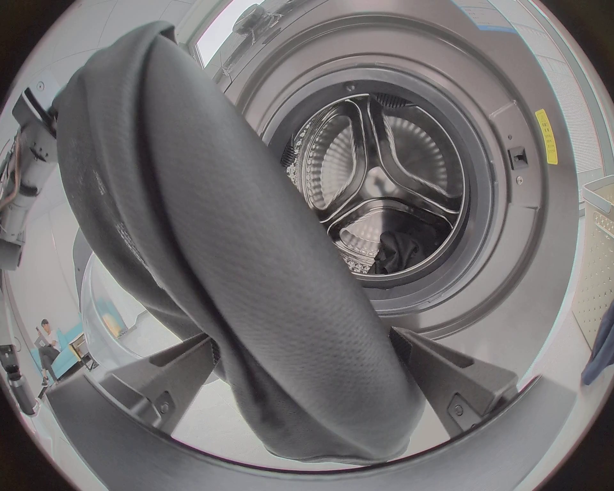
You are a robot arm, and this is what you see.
[request] Determine whether the surface at (444, 321) is positioned farther from the camera than the surface at (409, 240). Answer in JSON.
[reply] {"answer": false}
[request] Give an estimate of the distance between the surface at (352, 179) and the surface at (409, 240). (in centimetres) Answer in JSON.
[reply] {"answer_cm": 23}
[request] how much deeper in the frame is the surface at (352, 179) than the surface at (427, 315)
(in centimetres) Answer in JSON.
[reply] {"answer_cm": 25}
[request] distance camera the surface at (428, 196)
(in centimetres) Answer in JSON.
[reply] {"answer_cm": 36}
